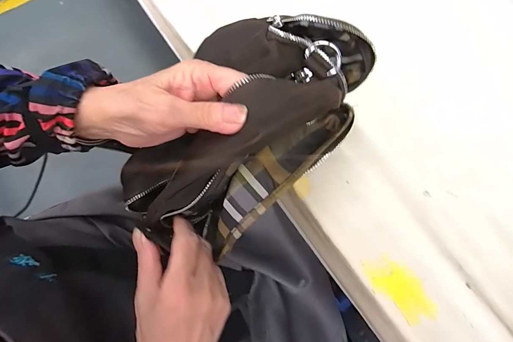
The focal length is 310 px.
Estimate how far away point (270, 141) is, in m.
0.195
